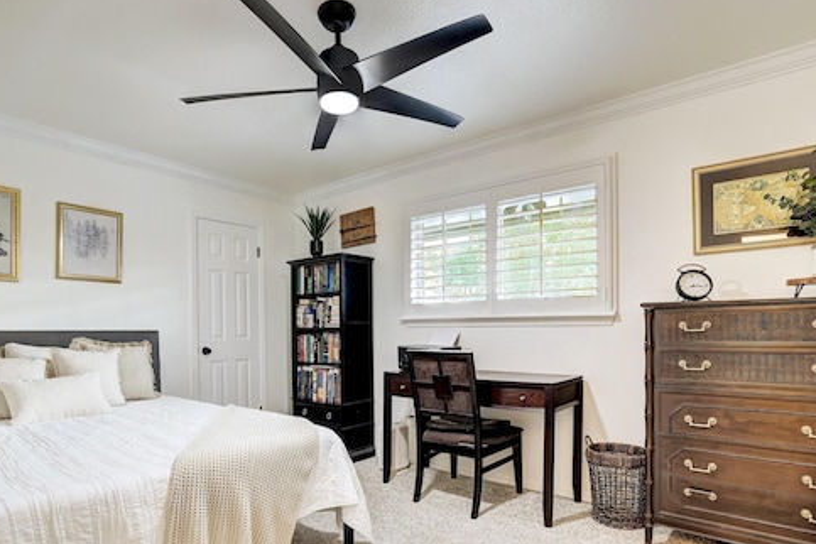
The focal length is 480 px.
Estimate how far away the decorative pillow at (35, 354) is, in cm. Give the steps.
Edge pixels: (4, 353), (53, 363)
Physical size: about 31.5 cm
Size in pixels = sqrt((53 - 4)^2 + (363 - 353)^2) = 50 px
Distance = focal length * physical size / size in pixels = 480 * 31.5 / 50 = 302.4 cm
